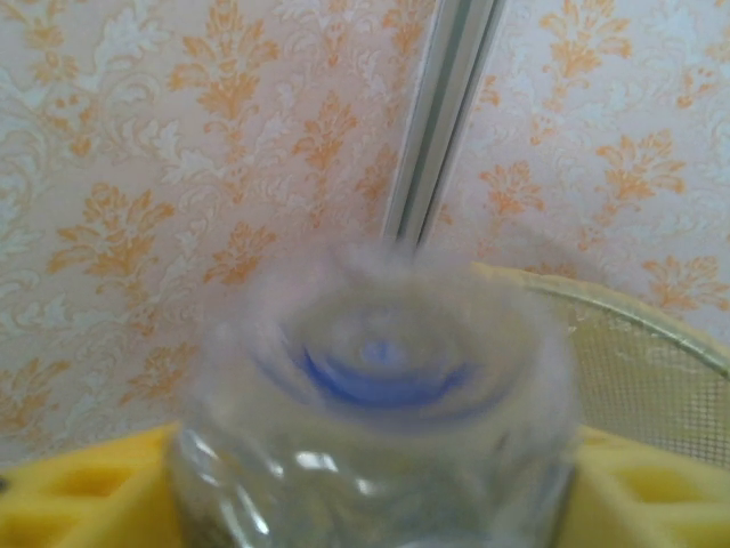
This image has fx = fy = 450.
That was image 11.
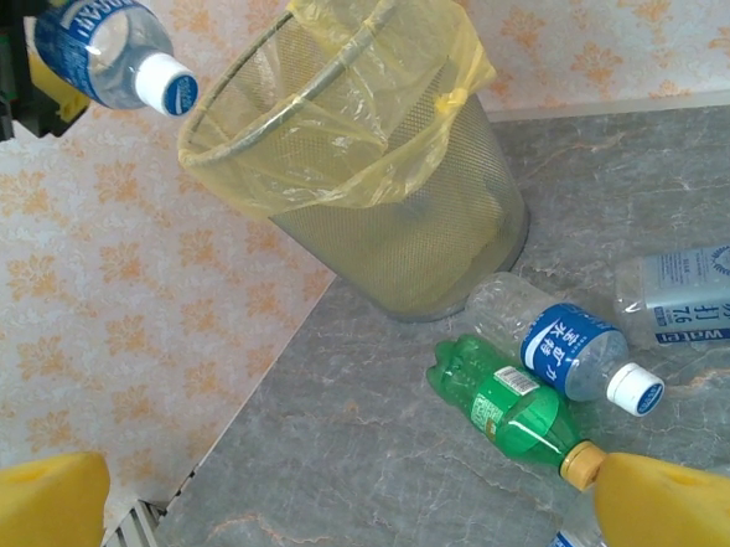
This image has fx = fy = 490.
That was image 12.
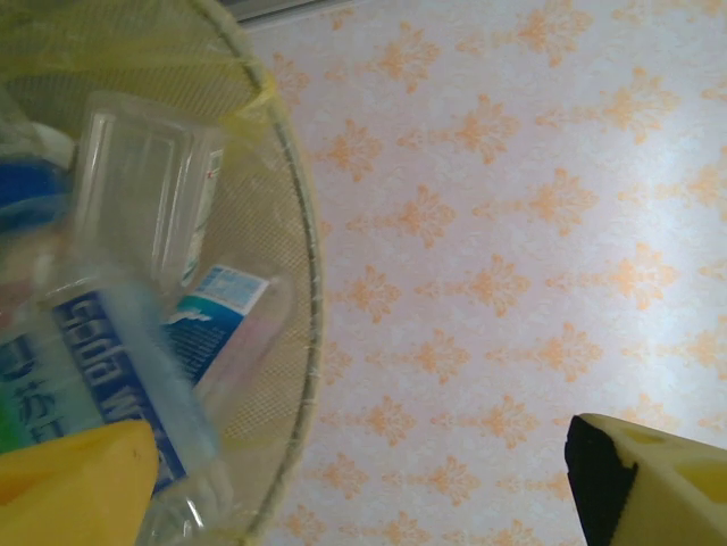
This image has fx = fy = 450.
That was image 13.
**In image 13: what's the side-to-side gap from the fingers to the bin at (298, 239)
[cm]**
Left: 4.6 centimetres

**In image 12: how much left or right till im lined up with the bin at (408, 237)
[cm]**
Right: 4.9 centimetres

